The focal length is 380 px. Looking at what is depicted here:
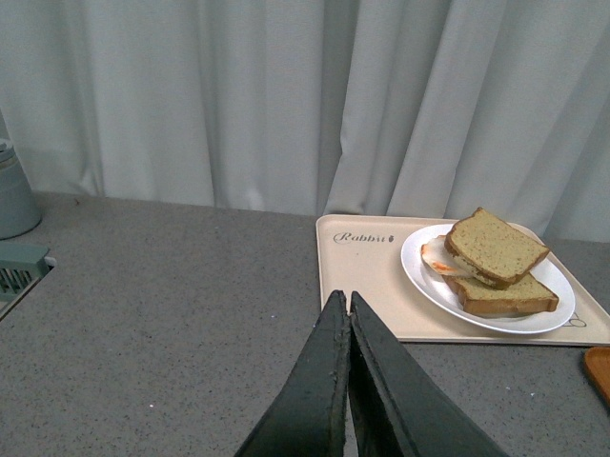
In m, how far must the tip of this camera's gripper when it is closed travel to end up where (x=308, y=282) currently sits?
0.43

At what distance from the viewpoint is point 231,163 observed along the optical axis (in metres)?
0.64

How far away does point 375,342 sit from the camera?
7.7 cm

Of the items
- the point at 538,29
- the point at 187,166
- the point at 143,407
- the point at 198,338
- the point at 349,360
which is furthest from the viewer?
the point at 187,166

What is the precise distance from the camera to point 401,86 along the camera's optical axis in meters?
0.55

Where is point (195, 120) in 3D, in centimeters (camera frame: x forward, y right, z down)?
(59.8, -17.2, -17.9)

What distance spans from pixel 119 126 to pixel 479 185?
23.52 inches

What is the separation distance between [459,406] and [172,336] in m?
0.32

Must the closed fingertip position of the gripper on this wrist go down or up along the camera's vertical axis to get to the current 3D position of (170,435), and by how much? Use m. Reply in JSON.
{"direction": "down", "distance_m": 0.164}

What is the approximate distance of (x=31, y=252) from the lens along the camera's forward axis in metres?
0.54

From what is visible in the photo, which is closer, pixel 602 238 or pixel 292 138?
pixel 292 138

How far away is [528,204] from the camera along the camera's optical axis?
0.65 meters

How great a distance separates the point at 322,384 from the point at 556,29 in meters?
0.61

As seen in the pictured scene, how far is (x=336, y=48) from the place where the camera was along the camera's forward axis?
53.4 cm

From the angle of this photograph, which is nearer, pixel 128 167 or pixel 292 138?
pixel 292 138

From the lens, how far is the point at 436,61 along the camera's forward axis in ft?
1.67

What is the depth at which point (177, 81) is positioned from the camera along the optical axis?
564mm

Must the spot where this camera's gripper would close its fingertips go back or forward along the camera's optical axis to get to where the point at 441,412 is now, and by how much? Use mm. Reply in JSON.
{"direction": "back", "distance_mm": 41}

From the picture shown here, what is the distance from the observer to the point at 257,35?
1.713ft

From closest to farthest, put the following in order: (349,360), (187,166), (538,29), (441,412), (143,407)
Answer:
(441,412) → (349,360) → (143,407) → (538,29) → (187,166)

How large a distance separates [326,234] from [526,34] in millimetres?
394

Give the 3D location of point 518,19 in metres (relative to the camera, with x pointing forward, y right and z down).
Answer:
(0.496, 0.281, -0.283)

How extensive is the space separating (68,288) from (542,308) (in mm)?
605

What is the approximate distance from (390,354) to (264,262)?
0.49m

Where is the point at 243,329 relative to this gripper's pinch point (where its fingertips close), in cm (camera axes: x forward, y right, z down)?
(34.6, -8.3, 9.4)

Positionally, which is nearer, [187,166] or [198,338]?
[198,338]

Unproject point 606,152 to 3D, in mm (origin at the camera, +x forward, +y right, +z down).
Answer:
(592, 474, -128)
